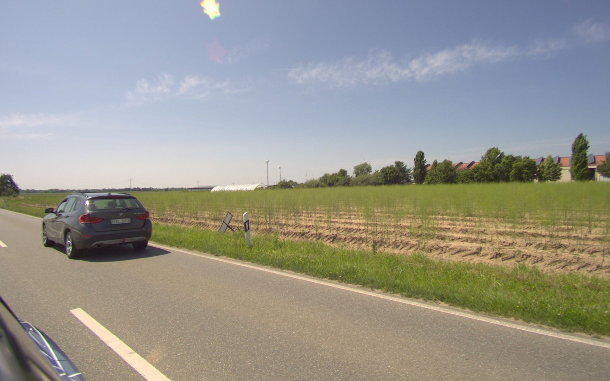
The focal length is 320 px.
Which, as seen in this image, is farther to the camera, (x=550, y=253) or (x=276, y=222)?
(x=276, y=222)

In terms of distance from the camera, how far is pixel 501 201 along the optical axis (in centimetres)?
1407

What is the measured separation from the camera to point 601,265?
245 inches

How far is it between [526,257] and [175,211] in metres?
7.71

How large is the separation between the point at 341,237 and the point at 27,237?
38.6 ft

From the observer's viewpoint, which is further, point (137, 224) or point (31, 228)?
point (31, 228)

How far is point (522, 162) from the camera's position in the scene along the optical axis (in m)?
71.7

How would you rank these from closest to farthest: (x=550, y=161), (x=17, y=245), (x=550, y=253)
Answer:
(x=550, y=253) → (x=17, y=245) → (x=550, y=161)

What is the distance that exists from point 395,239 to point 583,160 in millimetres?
81374

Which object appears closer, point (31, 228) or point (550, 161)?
point (31, 228)

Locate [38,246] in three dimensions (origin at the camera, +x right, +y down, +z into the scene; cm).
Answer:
(-786, 166, 953)

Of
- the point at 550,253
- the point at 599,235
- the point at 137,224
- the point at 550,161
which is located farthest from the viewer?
the point at 550,161

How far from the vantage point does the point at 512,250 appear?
7.27m

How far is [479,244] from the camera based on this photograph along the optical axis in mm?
8042

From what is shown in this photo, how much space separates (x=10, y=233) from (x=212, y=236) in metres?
9.45

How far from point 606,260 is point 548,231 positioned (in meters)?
4.34

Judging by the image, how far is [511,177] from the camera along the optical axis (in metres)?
73.5

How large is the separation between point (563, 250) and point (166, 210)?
8.54m

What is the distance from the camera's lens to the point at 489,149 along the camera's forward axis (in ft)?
259

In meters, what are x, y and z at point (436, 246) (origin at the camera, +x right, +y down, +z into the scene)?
(3.60, 1.46, 8.40)

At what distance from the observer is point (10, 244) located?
10.0 meters

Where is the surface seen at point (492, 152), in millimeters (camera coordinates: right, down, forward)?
(47296, -8819, 78129)

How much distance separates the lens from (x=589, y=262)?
6.35 meters
